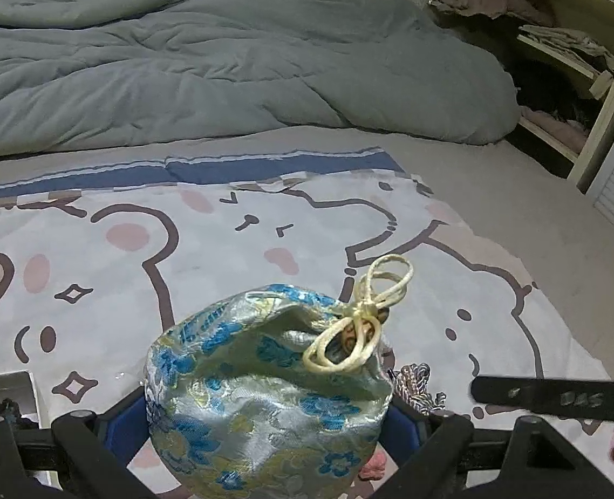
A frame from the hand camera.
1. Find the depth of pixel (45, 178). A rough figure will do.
Its depth is about 44 cm.
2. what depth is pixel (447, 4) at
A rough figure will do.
Close to 122 cm.
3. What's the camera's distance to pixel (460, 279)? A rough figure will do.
49 cm or so.
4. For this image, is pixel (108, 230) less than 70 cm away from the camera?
yes
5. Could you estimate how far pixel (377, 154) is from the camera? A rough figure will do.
The depth is 74 cm.
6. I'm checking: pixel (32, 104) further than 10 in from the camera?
yes
